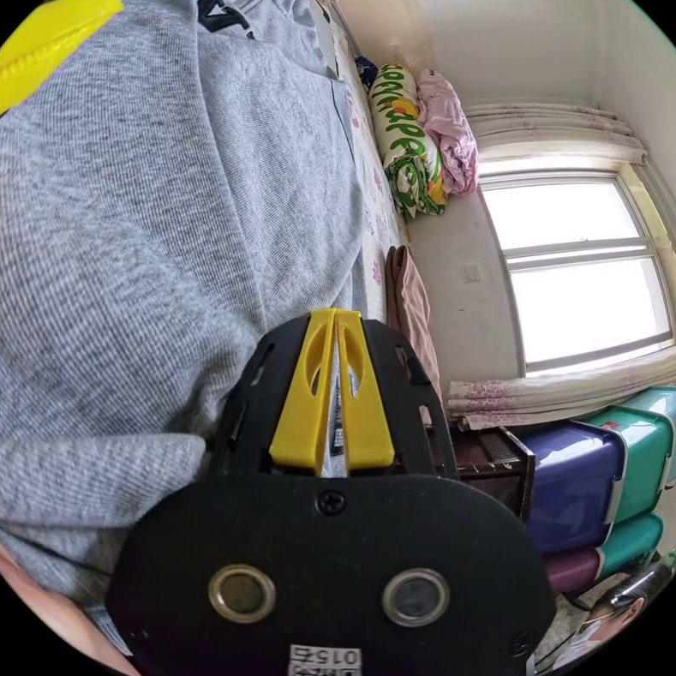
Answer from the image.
Operator: Estimate how far from the lens the spot at pixel [207, 116] is. [centimetres]
Robot: 7.4
Operator: I'd like the distance from the camera to the spot at pixel [517, 356]. [centimetres]
Robot: 120.9
Operator: Given the spot at pixel [260, 164] and the spot at pixel [122, 252], return the one closer to the camera.
Robot: spot at pixel [122, 252]
Operator: Guess how far the spot at pixel [493, 373] is from the lens. [centimetres]
Robot: 126.2
Operator: Find the depth of the spot at pixel [341, 144]. [centimetres]
Robot: 27.5
